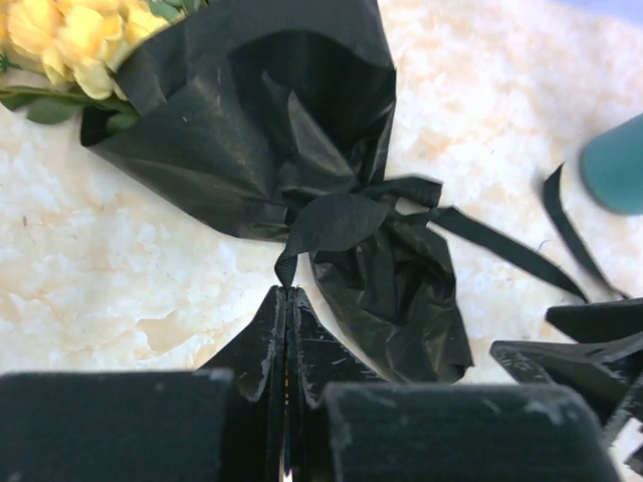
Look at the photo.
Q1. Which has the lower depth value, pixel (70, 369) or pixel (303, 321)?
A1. pixel (303, 321)

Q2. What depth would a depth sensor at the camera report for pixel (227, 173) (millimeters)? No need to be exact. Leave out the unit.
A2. 283

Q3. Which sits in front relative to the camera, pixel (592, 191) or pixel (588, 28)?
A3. pixel (592, 191)

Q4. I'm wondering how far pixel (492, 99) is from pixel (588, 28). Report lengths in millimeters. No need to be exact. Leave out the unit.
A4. 217

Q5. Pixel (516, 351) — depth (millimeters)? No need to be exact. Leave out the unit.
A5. 268

